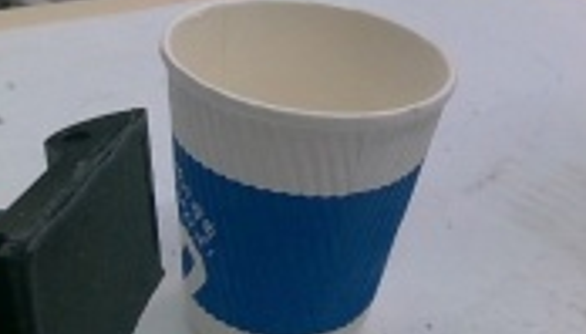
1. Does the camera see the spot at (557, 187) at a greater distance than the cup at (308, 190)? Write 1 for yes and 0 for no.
1
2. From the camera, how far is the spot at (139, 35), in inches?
about 16.7 inches
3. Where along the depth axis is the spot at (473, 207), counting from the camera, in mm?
about 311 millimeters
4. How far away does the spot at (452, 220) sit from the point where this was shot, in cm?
about 29.9 centimeters
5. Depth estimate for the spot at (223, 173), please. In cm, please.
about 17.8 centimeters
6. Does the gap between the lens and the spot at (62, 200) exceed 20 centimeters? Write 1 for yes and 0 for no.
0
